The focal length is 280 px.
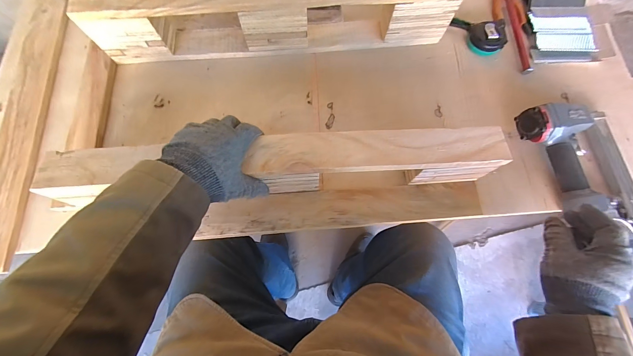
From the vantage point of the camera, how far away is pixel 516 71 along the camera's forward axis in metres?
0.549

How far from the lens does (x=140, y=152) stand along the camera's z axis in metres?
0.395

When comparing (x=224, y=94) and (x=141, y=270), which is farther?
(x=224, y=94)

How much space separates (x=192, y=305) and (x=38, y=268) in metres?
0.293

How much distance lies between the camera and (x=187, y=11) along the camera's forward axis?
456mm

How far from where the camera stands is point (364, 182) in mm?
495

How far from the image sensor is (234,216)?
17.90 inches

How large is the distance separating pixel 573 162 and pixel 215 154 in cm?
55.8

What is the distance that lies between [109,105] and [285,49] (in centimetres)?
35.2

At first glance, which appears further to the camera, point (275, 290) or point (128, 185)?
point (275, 290)

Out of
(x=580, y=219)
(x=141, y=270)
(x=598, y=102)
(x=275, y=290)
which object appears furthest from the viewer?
(x=275, y=290)

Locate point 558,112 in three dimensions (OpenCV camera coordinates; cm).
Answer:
(39.6, -10.7, 45.9)

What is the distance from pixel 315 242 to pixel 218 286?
0.545 m

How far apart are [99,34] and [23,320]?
0.483 meters

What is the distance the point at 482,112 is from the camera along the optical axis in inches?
21.15

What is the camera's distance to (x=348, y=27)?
57.5 cm

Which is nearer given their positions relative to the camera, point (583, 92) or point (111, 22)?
point (111, 22)

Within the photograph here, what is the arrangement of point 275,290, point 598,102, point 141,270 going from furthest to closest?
point 275,290
point 598,102
point 141,270

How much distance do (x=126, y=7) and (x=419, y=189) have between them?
0.559 meters

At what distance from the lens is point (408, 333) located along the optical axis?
44.3 cm

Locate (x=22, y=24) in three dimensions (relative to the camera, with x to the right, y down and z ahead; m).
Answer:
(-0.601, -0.313, 0.570)

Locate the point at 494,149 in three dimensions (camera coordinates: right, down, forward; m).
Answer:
(0.251, -0.041, 0.394)

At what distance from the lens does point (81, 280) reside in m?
0.228
